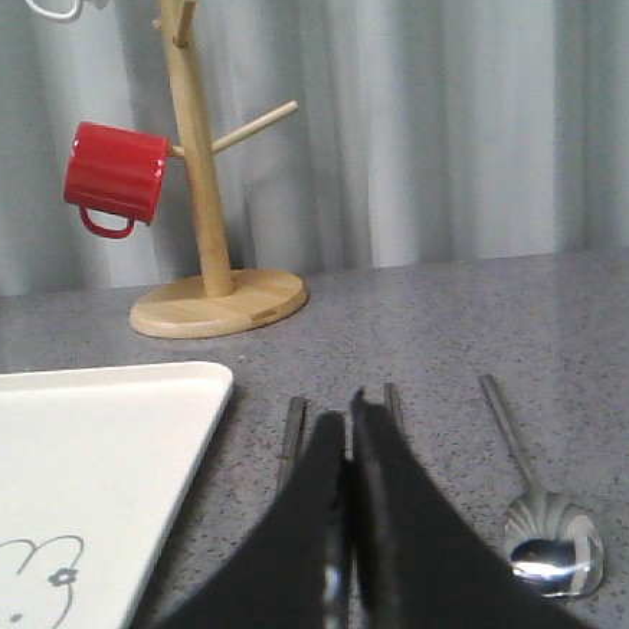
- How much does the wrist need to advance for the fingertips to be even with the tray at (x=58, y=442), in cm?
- 24.3 centimeters
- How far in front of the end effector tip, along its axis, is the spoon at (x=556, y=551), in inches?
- 4.7 inches
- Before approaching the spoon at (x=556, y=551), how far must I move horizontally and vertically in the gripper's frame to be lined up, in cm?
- 7.8 centimeters to the right and 12.6 centimeters down
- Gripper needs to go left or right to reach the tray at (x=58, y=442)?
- left
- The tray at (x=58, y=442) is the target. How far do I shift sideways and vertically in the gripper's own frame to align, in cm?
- 16.4 centimeters to the left and 16.3 centimeters down
